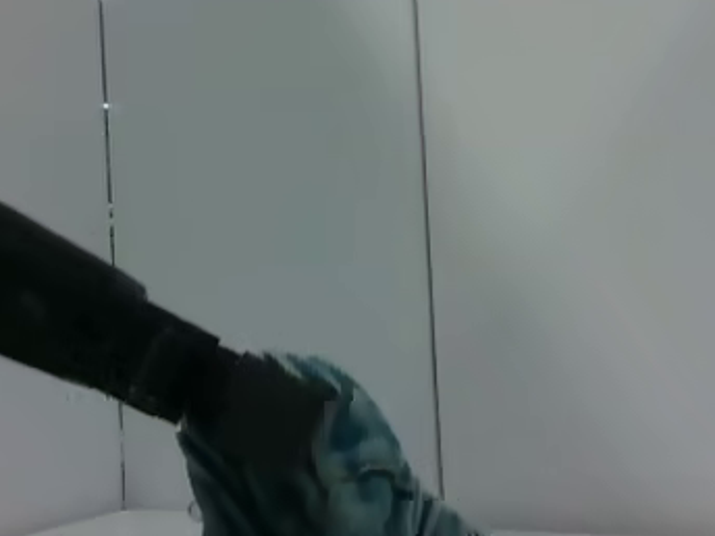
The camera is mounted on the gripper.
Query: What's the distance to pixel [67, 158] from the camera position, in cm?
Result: Approximately 124.2 cm
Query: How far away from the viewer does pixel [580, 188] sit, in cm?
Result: Approximately 108.4 cm
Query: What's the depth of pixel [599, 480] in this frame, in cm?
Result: Approximately 109.1 cm
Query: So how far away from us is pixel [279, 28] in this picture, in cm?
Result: Approximately 120.9 cm
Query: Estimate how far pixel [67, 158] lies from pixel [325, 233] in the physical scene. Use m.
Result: Approximately 0.271 m
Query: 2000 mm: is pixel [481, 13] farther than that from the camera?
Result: Nope
